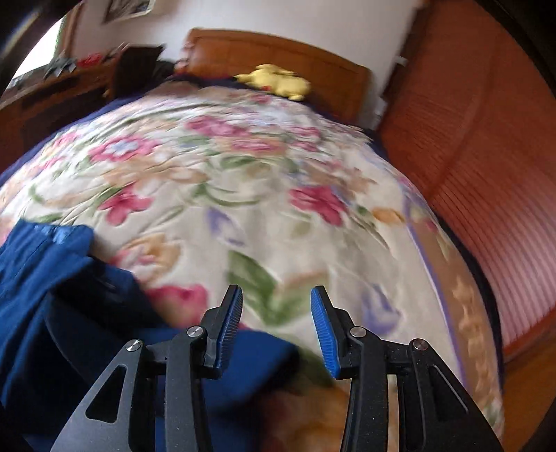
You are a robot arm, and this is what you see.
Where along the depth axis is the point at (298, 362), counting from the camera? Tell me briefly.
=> About 21.4 centimetres from the camera.
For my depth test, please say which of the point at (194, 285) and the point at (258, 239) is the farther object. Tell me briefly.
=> That's the point at (258, 239).
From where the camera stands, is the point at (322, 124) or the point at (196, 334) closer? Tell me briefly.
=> The point at (196, 334) is in front.
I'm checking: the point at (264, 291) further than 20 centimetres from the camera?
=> yes
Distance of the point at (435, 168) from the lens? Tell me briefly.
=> Roughly 64.8 centimetres from the viewpoint.
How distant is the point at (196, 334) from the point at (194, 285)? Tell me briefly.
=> That's roughly 19.7 centimetres.
